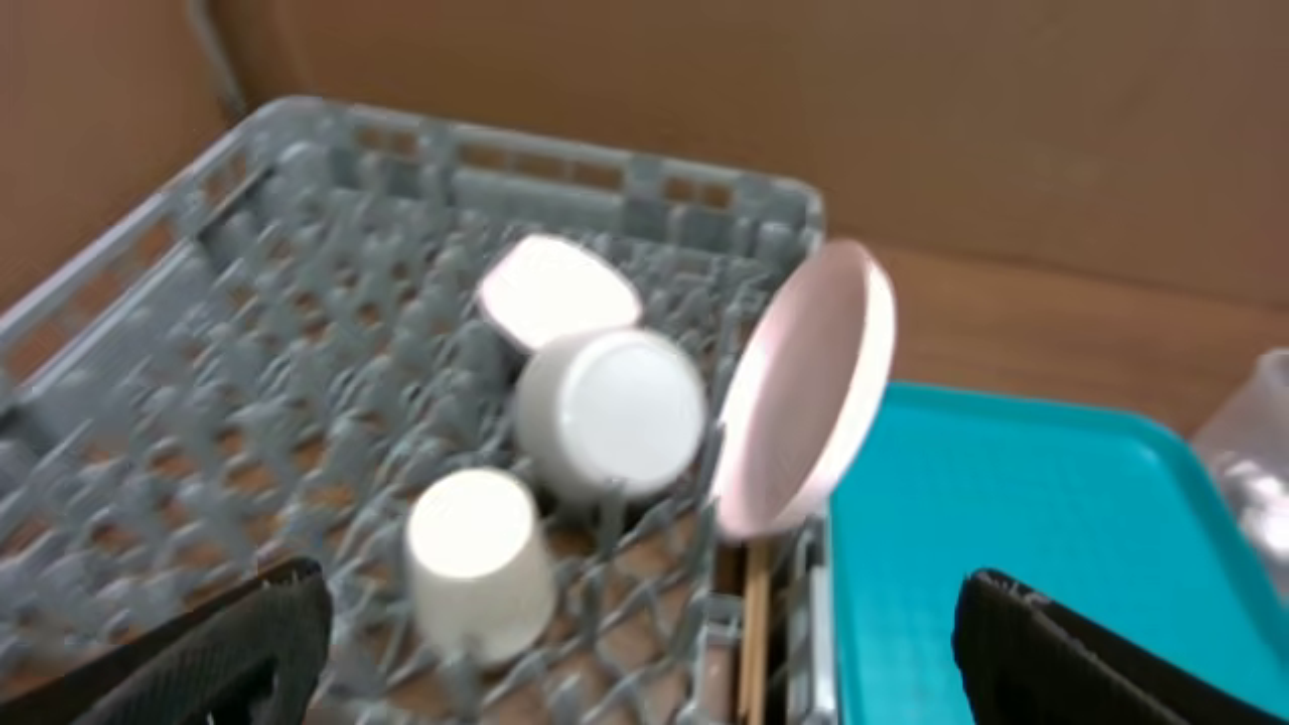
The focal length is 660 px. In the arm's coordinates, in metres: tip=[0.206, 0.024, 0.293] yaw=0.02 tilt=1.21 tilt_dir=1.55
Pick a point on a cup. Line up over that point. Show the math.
Cup: pixel (480, 554)
Going straight down, the gripper lands: below the image
Gap right in the image ~ -0.053 m
Gap up in the image ~ 0.097 m
Image right, in the arm's axes = (cos(yaw), sin(yaw)) = (cos(0.02), sin(0.02)) = (1.000, 0.020)
Image up, in the arm's axes = (-sin(yaw), cos(yaw)) = (-0.020, 1.000)
Move = gap right * image right + gap up * image up = -0.053 * (1.000, 0.020) + 0.097 * (-0.020, 1.000) = (-0.055, 0.096) m
Goal = tip + move = (0.206, 0.024) + (-0.055, 0.096) = (0.151, 0.120) m
Length of the move = sqrt((-0.055)**2 + 0.096**2) = 0.111 m
Already lined up (within 0.02 m)? 0.111 >= 0.02, so no
